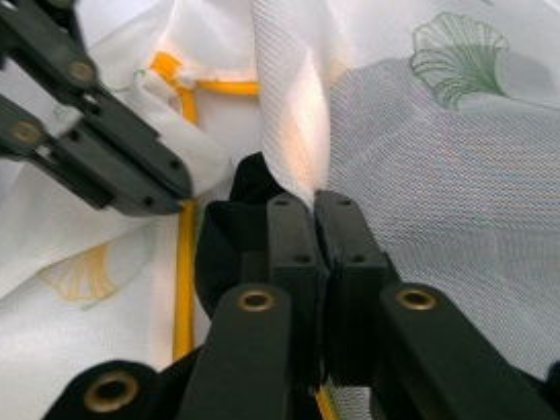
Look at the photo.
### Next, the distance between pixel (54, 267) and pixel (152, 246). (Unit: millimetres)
37

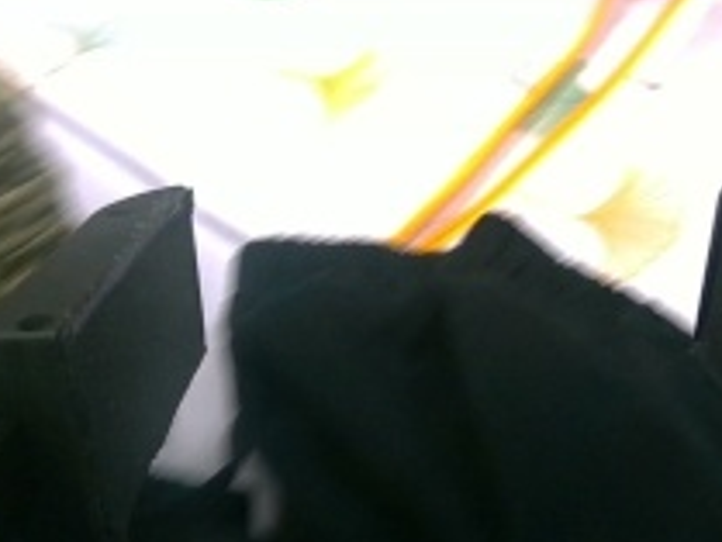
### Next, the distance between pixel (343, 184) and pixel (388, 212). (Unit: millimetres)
22

